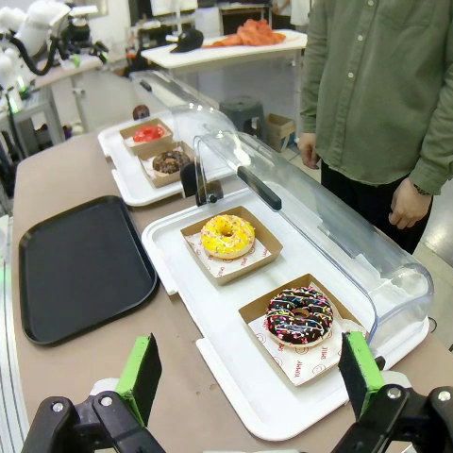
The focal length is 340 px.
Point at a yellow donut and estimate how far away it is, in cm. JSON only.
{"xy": [227, 235], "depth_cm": 59.6}
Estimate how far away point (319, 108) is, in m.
0.74
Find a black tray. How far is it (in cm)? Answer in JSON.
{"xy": [87, 271], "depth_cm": 56.7}
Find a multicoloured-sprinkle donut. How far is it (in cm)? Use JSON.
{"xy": [299, 318], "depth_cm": 45.1}
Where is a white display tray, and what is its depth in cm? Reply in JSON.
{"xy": [137, 191], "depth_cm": 73.6}
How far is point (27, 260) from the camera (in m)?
0.59
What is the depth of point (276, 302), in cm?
47.1
